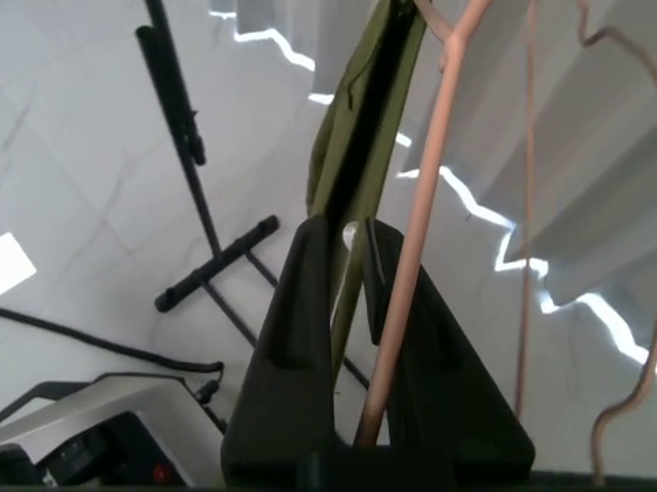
Compute the depth of the point at (123, 340) in camera coordinates. Reply in plain English. In camera coordinates, the point at (123, 340) has a depth of 1.069 m.
Compute the depth of the point at (119, 234) in camera coordinates. Reply in plain English. In camera coordinates, the point at (119, 234) has a depth of 1.188 m.
Compute the depth of the point at (311, 90) in camera coordinates. Reply in plain English. In camera coordinates, the point at (311, 90) has a depth of 1.446 m.
Compute the depth of the point at (127, 357) in camera coordinates. Reply in plain English. In camera coordinates, the point at (127, 357) has a depth of 1.053 m.
Compute the depth of the point at (266, 78) in camera coordinates. Reply in plain English. In camera coordinates, the point at (266, 78) has a depth of 1.460 m.
Compute the depth of the point at (586, 263) in camera coordinates. Reply in plain English. In camera coordinates, the point at (586, 263) has a depth of 1.065 m.
